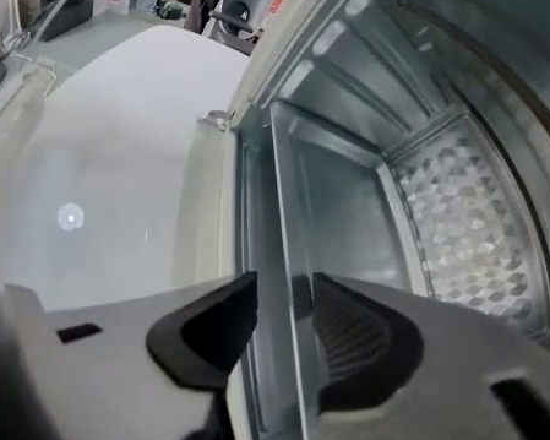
Can you tell how far the spot at pixel x=424, y=71 is from the camera? Tell me briefly.
=> Around 4.3 inches.
From this vantage point, how far off is the spot at pixel x=241, y=17? Tell me briefly.
=> About 38.5 inches from the camera.
closer to camera: the spot at pixel x=301, y=53 or the spot at pixel x=399, y=178? Tell me briefly.
=> The spot at pixel x=301, y=53.
Which is farther away in this picture, the spot at pixel x=413, y=38 or the spot at pixel x=352, y=123? Answer in a sentence.
=> The spot at pixel x=352, y=123 is the more distant one.
